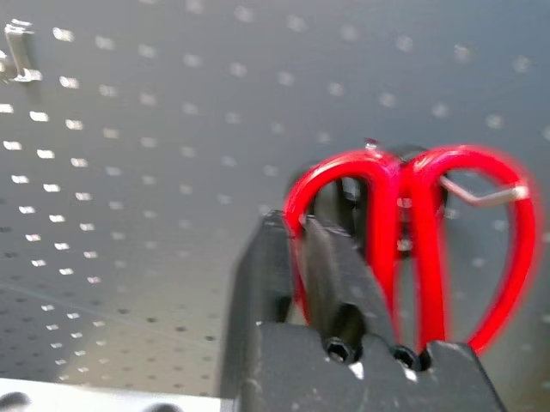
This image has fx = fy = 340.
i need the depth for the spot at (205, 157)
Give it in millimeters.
Around 181 mm

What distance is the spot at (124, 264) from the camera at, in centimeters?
Around 23.3 cm

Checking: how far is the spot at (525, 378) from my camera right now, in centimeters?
Around 20.7 cm

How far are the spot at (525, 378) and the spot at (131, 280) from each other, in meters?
Around 0.262 m

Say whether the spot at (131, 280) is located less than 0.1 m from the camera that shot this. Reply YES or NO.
NO

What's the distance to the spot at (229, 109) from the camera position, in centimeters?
Around 16.6 cm

